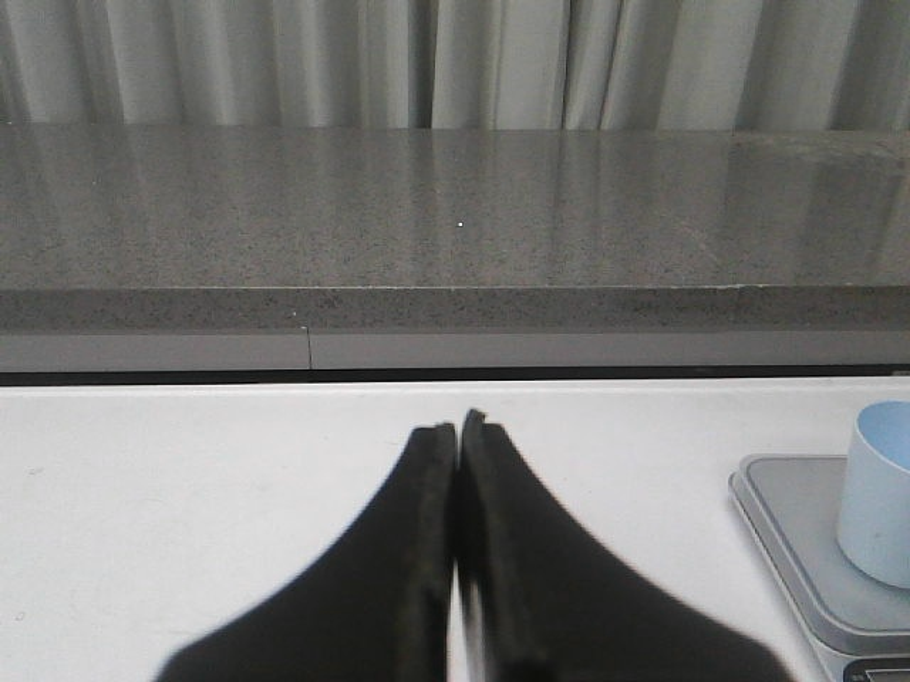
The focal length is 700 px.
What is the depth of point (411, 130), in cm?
114.2
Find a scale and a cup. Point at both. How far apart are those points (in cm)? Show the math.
Scale: at (855, 617), depth ≈ 36.6 cm
Cup: at (873, 522), depth ≈ 37.6 cm
Gap across the image ≈ 4.9 cm
Depth gap = 37.6 - 36.6 = 1.0 cm
Distance = √(gap across the image² + depth gap²) = √(4.9² + 1.0²) = 5.0 cm
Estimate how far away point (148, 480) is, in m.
0.506
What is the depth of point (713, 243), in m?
0.687
